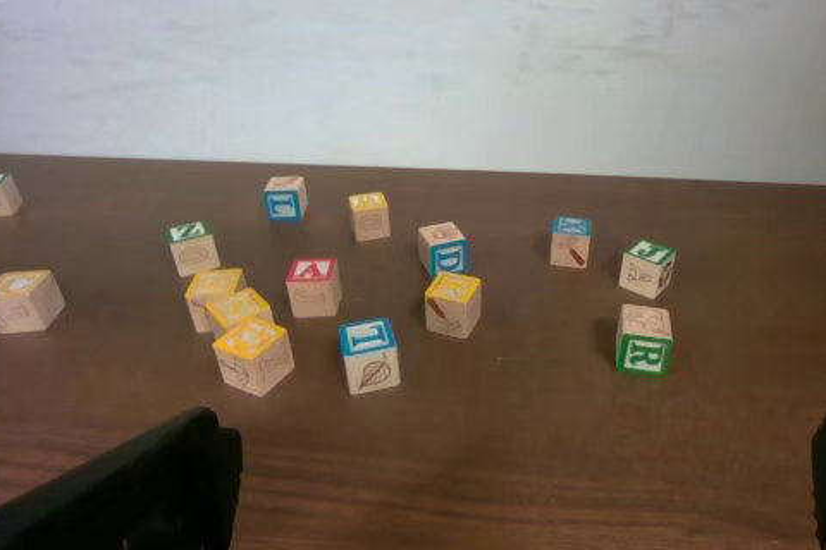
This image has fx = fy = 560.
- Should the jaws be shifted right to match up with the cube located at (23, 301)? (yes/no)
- No
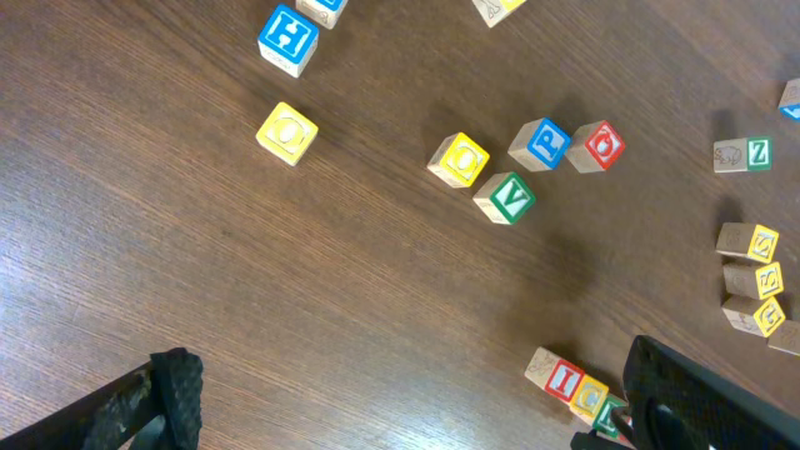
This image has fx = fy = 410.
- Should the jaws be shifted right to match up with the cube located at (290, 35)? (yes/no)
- No
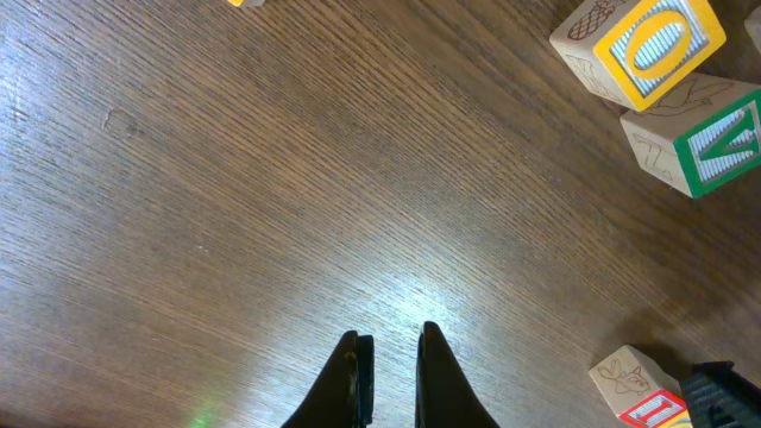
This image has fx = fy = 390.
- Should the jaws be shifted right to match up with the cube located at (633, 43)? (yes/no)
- Yes
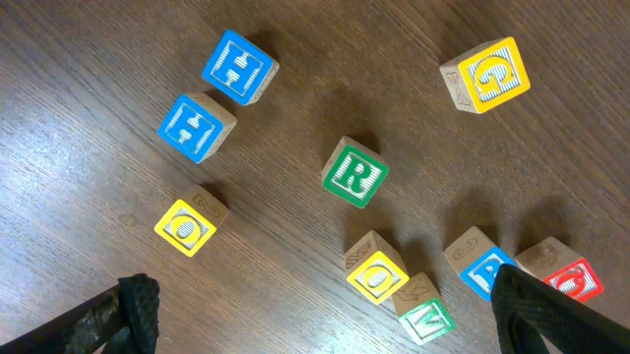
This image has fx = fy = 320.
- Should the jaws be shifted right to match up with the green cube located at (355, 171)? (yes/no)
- Yes
